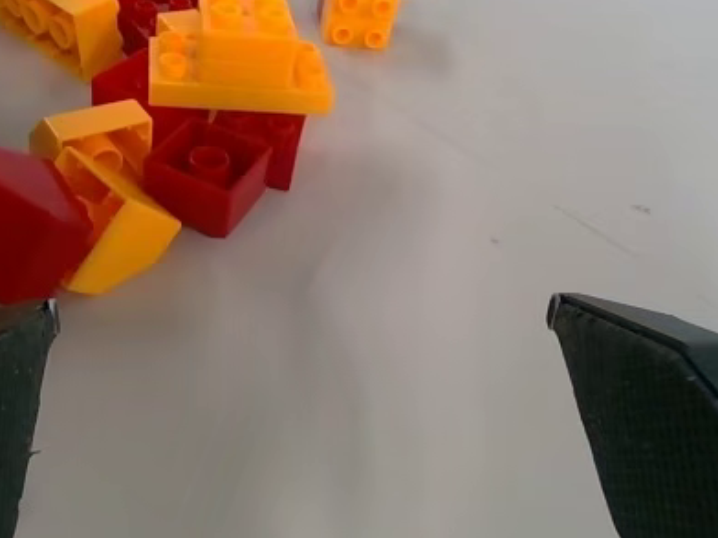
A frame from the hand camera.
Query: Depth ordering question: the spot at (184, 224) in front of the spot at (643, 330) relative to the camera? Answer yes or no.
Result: No.
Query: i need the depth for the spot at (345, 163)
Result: Approximately 0.276 m.
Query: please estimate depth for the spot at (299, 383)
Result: Approximately 0.198 m.
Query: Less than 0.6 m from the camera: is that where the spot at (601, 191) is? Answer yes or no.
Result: Yes.
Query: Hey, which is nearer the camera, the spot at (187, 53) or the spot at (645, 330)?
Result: The spot at (645, 330).
